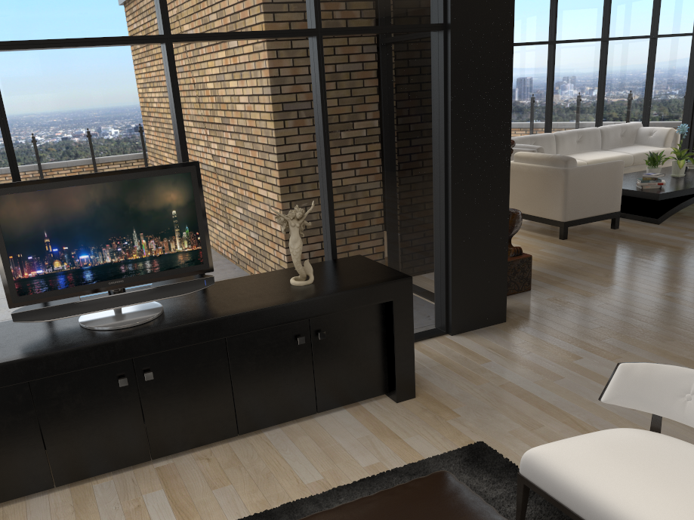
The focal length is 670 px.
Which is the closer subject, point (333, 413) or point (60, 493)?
point (60, 493)

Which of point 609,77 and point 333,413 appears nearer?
point 333,413

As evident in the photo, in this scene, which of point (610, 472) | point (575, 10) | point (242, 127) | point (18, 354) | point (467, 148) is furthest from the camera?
point (575, 10)

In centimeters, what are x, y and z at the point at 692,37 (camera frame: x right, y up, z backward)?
(535, 342, -1089)

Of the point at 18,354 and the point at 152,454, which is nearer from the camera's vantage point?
the point at 18,354

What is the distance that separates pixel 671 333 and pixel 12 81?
14.0 feet

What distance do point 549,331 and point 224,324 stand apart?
254 centimetres

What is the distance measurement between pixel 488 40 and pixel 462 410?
92.0 inches

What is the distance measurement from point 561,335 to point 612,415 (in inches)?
45.9

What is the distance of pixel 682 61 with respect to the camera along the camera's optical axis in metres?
10.9

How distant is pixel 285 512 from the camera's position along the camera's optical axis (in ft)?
9.26

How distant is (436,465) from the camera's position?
3.12m

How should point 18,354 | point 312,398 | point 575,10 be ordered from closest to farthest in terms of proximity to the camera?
point 18,354 → point 312,398 → point 575,10

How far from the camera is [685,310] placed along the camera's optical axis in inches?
196

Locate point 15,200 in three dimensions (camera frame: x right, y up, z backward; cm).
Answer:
(-147, 26, -298)

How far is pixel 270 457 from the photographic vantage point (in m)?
3.30

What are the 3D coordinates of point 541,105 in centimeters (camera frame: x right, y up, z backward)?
(276, 218, -984)

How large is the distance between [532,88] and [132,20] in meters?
7.31

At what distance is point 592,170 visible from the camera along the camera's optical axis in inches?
283

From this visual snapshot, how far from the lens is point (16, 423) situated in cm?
295

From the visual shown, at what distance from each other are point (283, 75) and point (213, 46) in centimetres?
43

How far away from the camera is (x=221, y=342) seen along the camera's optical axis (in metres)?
3.33

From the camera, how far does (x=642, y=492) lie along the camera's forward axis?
2131mm
